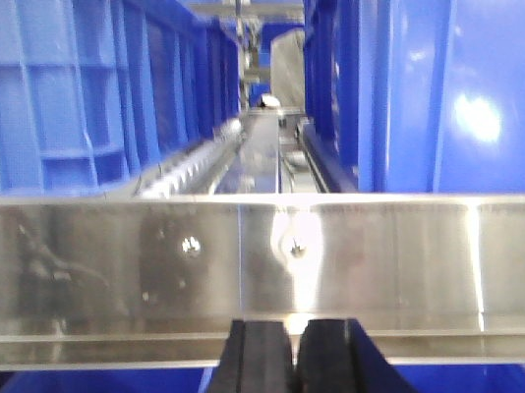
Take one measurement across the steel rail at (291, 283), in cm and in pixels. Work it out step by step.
True span ≈ 7.2 cm
Edge pixels: (290, 194), (292, 334)
Apparent span = √((292 − 290)² + (334 − 194)²) = 140 px
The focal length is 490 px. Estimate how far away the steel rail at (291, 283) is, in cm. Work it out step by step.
Distance from the camera = focal length × true span / apparent span = 490 × 7.2 / 140 = 25.2 cm
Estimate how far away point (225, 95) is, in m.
0.896
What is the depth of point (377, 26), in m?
0.269
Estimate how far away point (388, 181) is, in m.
0.276
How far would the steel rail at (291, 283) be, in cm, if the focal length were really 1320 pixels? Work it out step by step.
Distance from the camera = focal length × true span / apparent span = 1320 × 7.2 / 140 = 67.9 cm
